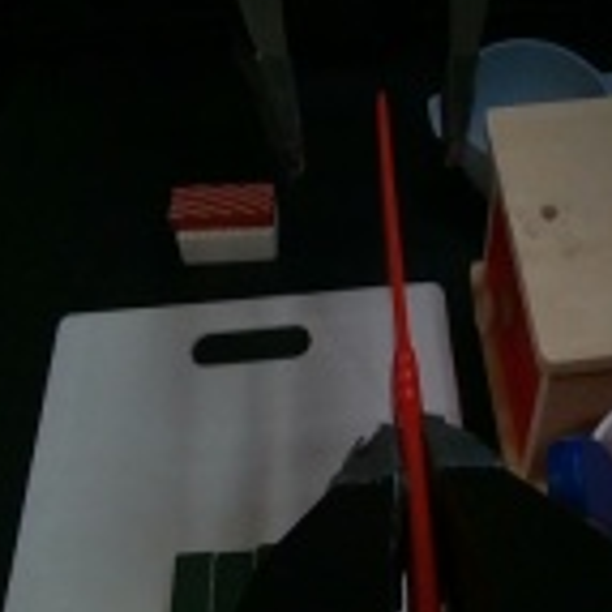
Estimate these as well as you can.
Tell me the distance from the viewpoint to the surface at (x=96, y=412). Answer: 452 millimetres
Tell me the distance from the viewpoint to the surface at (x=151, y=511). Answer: 412 millimetres
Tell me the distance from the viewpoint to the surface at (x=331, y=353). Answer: 461 millimetres
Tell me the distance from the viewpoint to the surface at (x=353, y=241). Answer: 514 millimetres
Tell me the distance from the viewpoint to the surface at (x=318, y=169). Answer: 557 millimetres
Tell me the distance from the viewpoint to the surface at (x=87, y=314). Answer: 498 millimetres
